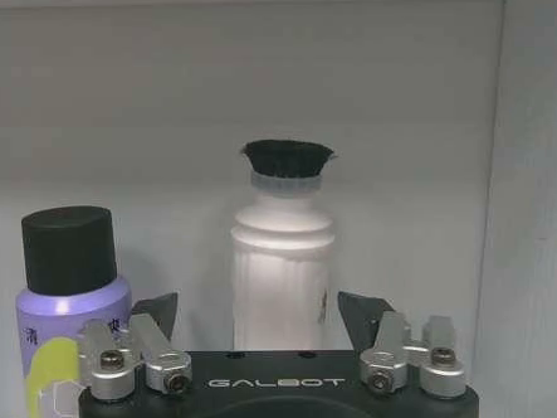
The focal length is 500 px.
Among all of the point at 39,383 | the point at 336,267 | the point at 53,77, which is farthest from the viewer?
the point at 336,267

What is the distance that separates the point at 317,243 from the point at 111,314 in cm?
8.4

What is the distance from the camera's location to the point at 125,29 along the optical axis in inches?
8.36

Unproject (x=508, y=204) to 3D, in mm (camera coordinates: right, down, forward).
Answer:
(96, -2, 217)

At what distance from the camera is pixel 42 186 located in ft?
0.737

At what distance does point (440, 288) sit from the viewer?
249 mm

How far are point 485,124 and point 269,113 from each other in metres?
0.098

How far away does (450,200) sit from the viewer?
9.42 inches

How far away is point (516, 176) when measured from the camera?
0.211 metres

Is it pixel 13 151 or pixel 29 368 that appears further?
pixel 13 151

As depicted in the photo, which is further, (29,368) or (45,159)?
(45,159)

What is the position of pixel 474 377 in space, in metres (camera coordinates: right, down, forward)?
(0.096, 0.083, 0.255)

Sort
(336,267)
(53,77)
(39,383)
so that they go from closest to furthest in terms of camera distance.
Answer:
(39,383)
(53,77)
(336,267)

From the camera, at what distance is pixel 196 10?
0.697 ft

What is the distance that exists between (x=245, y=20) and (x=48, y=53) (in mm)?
90

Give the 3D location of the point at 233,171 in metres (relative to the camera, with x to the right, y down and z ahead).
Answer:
(-0.022, -0.018, 0.231)

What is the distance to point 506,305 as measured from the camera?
0.726 feet

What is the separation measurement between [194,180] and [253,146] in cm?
5.8

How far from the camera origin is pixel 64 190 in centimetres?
22.6

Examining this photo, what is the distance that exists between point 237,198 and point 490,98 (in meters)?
0.123

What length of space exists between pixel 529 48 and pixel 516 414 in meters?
0.147

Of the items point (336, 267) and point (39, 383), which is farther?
point (336, 267)

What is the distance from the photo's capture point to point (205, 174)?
23.0cm
